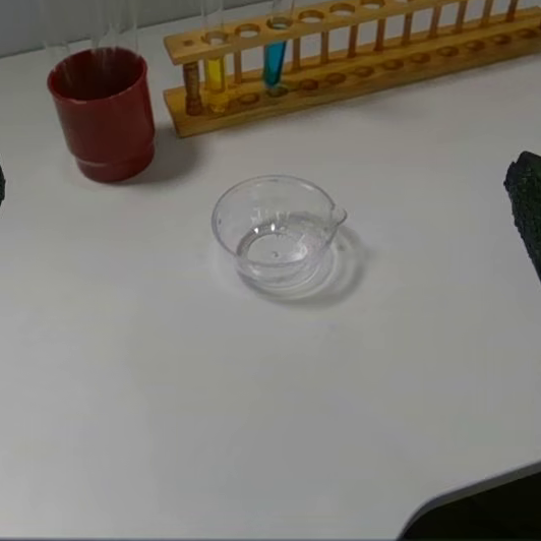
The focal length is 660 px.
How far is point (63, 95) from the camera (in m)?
0.530
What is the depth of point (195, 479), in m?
0.367
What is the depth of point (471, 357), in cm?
40.3
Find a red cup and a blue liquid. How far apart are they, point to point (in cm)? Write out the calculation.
Red cup: at (115, 114), depth: about 50.5 cm
Blue liquid: at (274, 55), depth: about 57.5 cm
Difference in the image plane: about 14.3 cm
Depth difference = 57.5 - 50.5 = 7.0 cm
Total distance = sqrt(difference in the image plane^2 + depth difference^2) = sqrt(14.3^2 + 7.0^2) = 15.9 cm
